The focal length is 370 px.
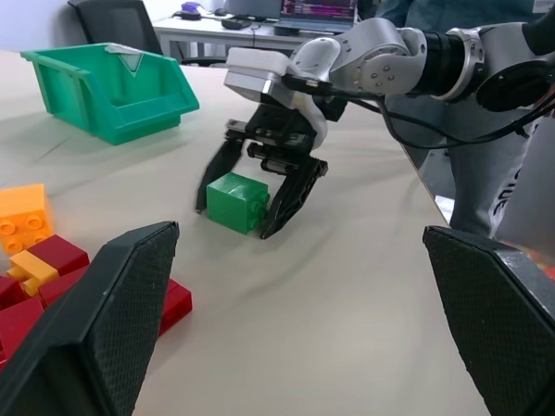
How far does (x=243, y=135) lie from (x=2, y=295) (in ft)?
0.643

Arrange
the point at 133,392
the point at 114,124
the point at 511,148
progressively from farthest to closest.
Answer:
the point at 511,148
the point at 114,124
the point at 133,392

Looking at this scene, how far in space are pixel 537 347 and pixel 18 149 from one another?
1.519ft

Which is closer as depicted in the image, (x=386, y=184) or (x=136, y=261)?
(x=136, y=261)

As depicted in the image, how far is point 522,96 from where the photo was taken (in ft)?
1.103

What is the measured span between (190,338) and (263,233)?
0.342 ft

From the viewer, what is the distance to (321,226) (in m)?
0.290

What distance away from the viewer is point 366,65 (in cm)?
31.4

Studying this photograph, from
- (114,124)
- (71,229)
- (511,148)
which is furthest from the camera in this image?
(511,148)

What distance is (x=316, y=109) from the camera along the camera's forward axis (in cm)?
29.8

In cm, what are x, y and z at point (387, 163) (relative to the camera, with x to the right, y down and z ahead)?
(11.9, -4.8, 39.5)

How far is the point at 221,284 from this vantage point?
228 millimetres

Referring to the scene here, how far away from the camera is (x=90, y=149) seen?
39.4cm

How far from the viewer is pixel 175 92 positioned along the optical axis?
498 millimetres

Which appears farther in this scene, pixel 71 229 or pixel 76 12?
pixel 76 12

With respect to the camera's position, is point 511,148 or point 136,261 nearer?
point 136,261

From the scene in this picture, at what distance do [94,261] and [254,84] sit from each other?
214mm

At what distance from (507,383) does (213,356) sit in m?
0.143

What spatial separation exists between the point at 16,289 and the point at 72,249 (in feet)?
0.116

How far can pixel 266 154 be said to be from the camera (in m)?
0.309

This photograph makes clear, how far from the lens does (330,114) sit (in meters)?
0.326

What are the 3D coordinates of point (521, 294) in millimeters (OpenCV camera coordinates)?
(44, 16, 66)

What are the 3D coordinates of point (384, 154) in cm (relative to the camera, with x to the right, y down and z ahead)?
(12.3, -6.2, 41.9)
